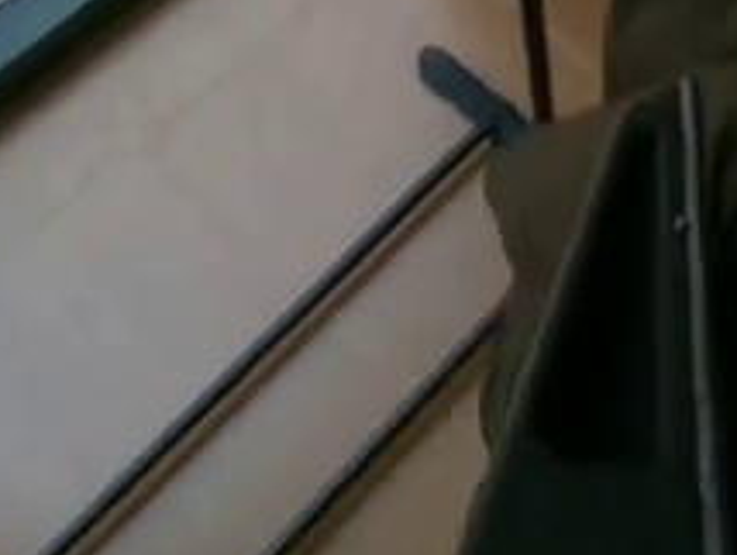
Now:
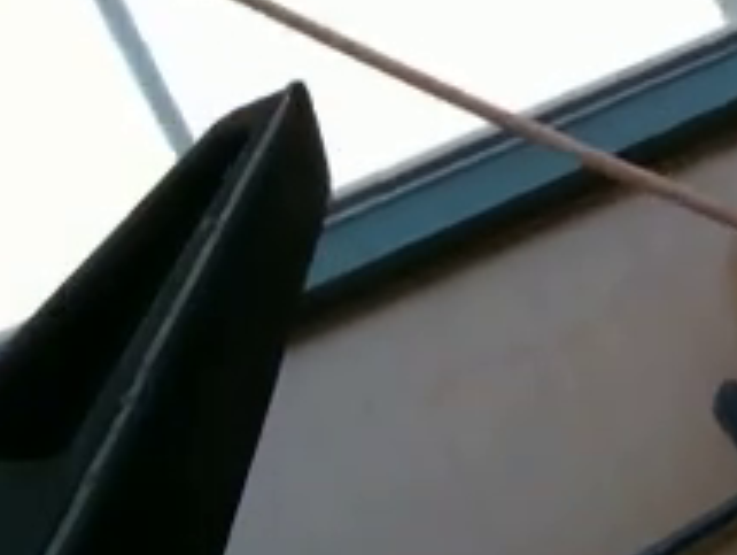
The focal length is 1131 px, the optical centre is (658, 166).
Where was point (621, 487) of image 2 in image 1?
[354, 168]
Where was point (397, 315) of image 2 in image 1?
[91, 80]
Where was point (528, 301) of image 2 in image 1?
[218, 31]
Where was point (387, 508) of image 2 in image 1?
[139, 252]
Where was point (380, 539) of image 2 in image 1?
[141, 280]
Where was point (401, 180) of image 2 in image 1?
out of view
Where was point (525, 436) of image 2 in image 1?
[251, 151]
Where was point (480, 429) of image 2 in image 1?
[206, 158]
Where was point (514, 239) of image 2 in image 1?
out of view
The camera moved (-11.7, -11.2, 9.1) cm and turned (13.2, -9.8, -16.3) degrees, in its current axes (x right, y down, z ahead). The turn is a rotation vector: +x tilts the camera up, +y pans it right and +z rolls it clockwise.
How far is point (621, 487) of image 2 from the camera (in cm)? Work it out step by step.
Same point in image 1: (354, 168)
Lens distortion: small
With the camera's turn undone = (354, 168) rotated by (-13.2, 9.8, 16.3) degrees = (523, 368)
Disparity in y = 368 - 487 = -119 px
Pixels from centre = 368 - 166 = 202 px
Depth = (focal length * move down - pixels from centre * move ahead) / disparity = (1131 * (-11.2) - 202 * 9.1) / (-119) = (-12667.2 - 1838.2) / (-119) = -14505.4 / (-119) = 121.9 cm
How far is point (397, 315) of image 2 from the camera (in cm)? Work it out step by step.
Same point in image 1: (91, 80)
Lens distortion: small
With the camera's turn undone = (91, 80) rotated by (-13.2, 9.8, 16.3) degrees = (324, 217)
Disparity in y = 217 - 315 = -98 px
Pixels from centre = 217 - 166 = 51 px
Depth = (focal length * move down - pixels from centre * move ahead) / disparity = (1131 * (-11.2) - 51 * 9.1) / (-98) = (-12667.2 - 464.1) / (-98) = -13131.3 / (-98) = 134.0 cm
